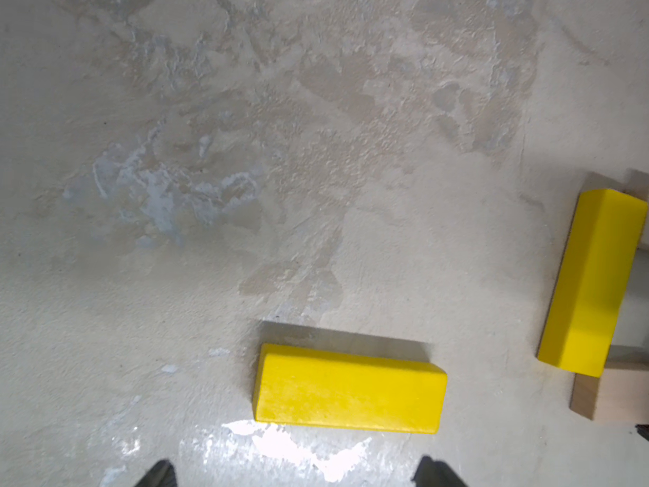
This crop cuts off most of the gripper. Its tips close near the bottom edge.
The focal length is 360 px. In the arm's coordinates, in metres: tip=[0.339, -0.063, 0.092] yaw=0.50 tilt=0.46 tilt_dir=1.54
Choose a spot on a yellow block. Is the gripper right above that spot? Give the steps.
Yellow block: at (330, 389)
Where the gripper would land: (274, 391)
Error right in the image ≈ 0.025 m
Error up in the image ≈ -0.001 m
Image right, in the arm's axes = (cos(yaw), sin(yaw)) = (cos(0.50), sin(0.50)) = (0.878, 0.479)
Image up, in the arm's axes = (-sin(yaw), cos(yaw)) = (-0.479, 0.878)
Move = error right × image right + error up × image up = 0.025 × (0.878, 0.479) + (-0.001) × (-0.479, 0.878) = (0.022, 0.011) m
Target = tip + move = (0.339, -0.063) + (0.022, 0.011) = (0.361, -0.052) m
Length of the move = √(0.022² + 0.011²) = 0.025 m
Lined up (within 0.02 m)? 0.025 ≥ 0.02, so no
